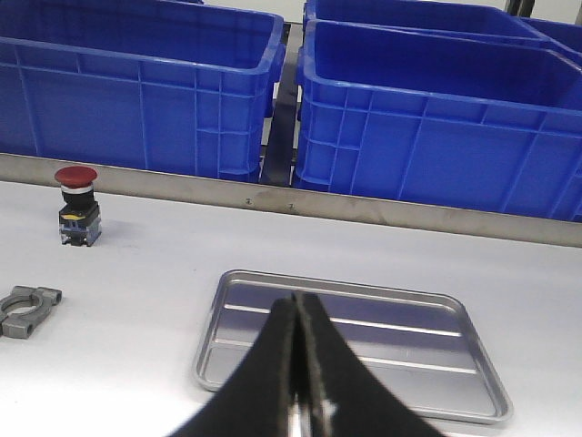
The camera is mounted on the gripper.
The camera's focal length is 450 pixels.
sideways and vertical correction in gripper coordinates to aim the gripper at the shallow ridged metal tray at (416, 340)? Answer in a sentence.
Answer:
Go 108 mm to the right and 176 mm down.
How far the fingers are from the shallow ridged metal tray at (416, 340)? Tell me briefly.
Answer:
Looks like 311 mm.
